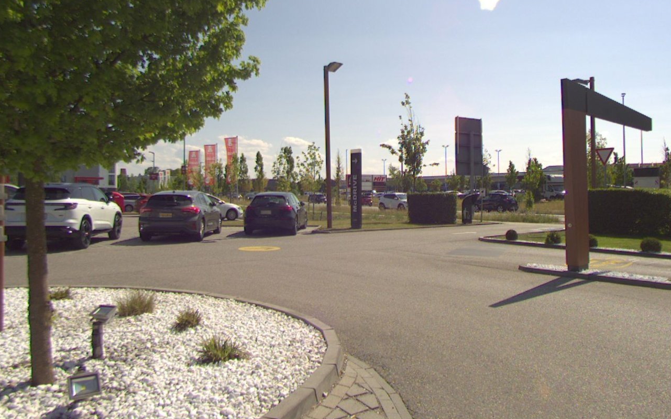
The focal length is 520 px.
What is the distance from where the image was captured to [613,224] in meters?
17.8

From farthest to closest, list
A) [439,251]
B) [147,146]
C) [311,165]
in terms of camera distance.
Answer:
1. [311,165]
2. [439,251]
3. [147,146]

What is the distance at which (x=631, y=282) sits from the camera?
27.0ft

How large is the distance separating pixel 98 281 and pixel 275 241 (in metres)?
7.10

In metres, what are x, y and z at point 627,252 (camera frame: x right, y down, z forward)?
(7.04, 0.98, 12.50)

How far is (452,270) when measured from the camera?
939 centimetres

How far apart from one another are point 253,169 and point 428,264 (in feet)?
185

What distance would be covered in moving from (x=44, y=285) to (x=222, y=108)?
5.48 metres

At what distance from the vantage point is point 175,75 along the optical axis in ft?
11.2

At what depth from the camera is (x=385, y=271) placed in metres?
9.29

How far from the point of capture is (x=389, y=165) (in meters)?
74.9

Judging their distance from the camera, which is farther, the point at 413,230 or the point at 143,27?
the point at 413,230

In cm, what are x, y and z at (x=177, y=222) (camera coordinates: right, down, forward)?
(-445, 34, 1469)

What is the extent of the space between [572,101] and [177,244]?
10281mm

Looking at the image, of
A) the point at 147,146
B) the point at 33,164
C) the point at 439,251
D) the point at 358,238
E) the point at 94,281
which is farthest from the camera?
the point at 358,238

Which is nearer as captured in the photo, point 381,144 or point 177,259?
point 177,259

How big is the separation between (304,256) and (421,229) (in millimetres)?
9867

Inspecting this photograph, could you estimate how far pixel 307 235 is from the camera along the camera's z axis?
16989 millimetres

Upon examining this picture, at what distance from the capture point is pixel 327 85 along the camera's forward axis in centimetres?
1966

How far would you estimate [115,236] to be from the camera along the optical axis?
15.8 meters

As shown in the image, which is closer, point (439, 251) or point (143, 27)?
point (143, 27)

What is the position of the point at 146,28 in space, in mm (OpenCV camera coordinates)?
(-1088, -1006, 2977)

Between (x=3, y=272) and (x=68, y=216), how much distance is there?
3.51m
